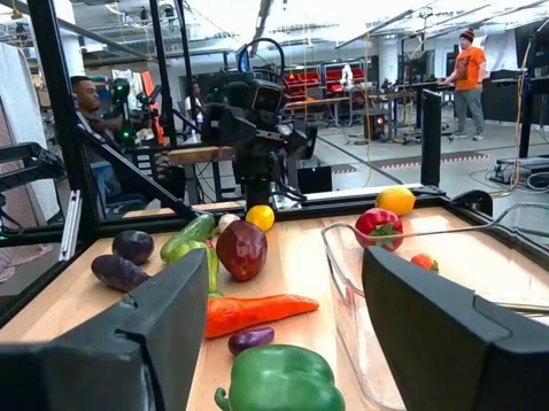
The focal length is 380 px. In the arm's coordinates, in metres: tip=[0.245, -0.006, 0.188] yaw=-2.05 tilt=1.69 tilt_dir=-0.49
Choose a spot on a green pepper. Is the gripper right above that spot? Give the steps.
Green pepper: at (281, 372)
Spot straight below the gripper: below the image
Error right in the image ≈ 0.003 m
Error up in the image ≈ 0.113 m
Image right, in the arm's axes = (cos(yaw), sin(yaw)) = (cos(-2.05), sin(-2.05)) = (-0.461, -0.887)
Image up, in the arm's axes = (-sin(yaw), cos(yaw)) = (0.887, -0.461)
Move = error right × image right + error up × image up = 0.003 × (-0.461, -0.887) + 0.113 × (0.887, -0.461) = (0.099, -0.055) m
Goal = tip + move = (0.245, -0.006) + (0.099, -0.055) = (0.344, -0.061) m
Distance to move = √(0.099² + (-0.055)²) = 0.113 m
Lined up (within 0.02 m)? 0.113 ≥ 0.02, so no
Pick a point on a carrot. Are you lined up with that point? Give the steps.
Carrot: at (236, 313)
Spot straight below the gripper: below the image
Error right in the image ≈ -0.035 m
Error up in the image ≈ 0.262 m
Image right, in the arm's axes = (cos(yaw), sin(yaw)) = (cos(-2.05), sin(-2.05)) = (-0.461, -0.887)
Image up, in the arm's axes = (-sin(yaw), cos(yaw)) = (0.887, -0.461)
Move = error right × image right + error up × image up = -0.035 × (-0.461, -0.887) + 0.262 × (0.887, -0.461) = (0.249, -0.090) m
Goal = tip + move = (0.245, -0.006) + (0.249, -0.090) = (0.494, -0.096) m
Distance to move = √(0.249² + (-0.090)²) = 0.265 m
Lined up (within 0.02 m)? 0.265 ≥ 0.02, so no
